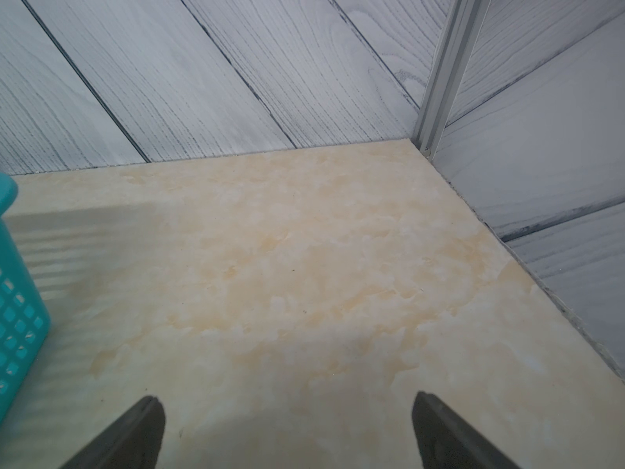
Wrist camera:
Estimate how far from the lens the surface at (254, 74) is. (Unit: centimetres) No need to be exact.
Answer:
34 cm.
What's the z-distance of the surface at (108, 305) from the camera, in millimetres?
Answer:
199 mm.
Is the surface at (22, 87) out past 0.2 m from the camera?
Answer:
Yep.
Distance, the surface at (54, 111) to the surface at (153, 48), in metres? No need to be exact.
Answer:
0.16 m.
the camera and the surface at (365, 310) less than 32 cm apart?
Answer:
Yep.
